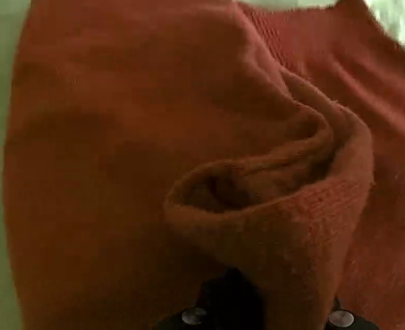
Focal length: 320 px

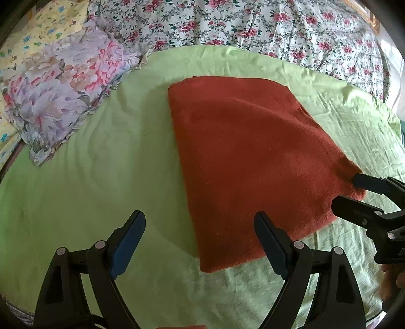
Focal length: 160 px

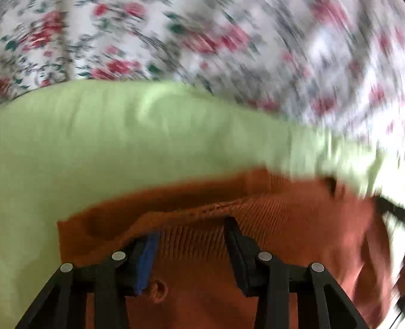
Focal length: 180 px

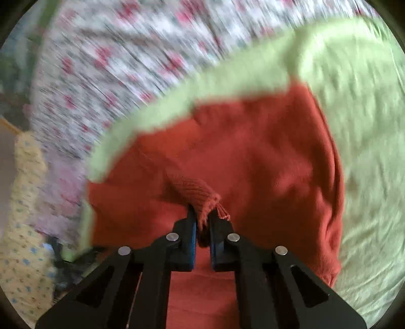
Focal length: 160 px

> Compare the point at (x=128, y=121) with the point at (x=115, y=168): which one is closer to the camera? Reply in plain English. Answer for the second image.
Looks like the point at (x=115, y=168).
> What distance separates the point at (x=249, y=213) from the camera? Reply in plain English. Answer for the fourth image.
Looks like 5.9 in.
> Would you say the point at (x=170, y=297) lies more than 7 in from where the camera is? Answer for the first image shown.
nope
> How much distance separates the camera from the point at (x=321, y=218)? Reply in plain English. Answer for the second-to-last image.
Looks like 6.4 in.
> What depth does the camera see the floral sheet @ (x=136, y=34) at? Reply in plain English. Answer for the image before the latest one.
Somewhere near 4.5 in.
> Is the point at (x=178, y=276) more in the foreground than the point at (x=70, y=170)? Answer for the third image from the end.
yep
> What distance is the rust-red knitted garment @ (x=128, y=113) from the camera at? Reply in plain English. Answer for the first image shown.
I'd estimate 6.0 in.
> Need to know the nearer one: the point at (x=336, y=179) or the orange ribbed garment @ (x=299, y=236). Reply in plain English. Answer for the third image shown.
The orange ribbed garment @ (x=299, y=236) is the nearer one.
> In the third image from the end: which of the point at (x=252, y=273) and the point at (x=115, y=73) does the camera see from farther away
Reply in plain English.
It's the point at (x=115, y=73).
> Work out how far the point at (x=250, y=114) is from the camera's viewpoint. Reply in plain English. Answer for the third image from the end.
Somewhere near 7.8 in.
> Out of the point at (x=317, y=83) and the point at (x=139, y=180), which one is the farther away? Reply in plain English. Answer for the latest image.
I'd go with the point at (x=139, y=180).
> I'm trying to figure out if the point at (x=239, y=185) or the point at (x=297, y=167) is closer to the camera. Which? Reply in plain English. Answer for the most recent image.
The point at (x=297, y=167) is in front.
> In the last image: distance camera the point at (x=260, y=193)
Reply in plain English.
About 5.9 in.
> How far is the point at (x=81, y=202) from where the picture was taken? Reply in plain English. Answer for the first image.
Somewhere near 5.3 in.
